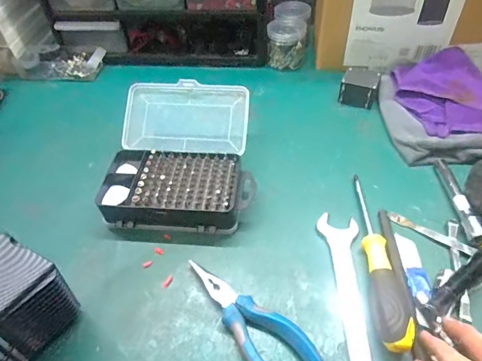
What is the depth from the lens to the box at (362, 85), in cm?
57.3
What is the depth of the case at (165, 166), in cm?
47.1
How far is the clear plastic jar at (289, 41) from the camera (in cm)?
63.8
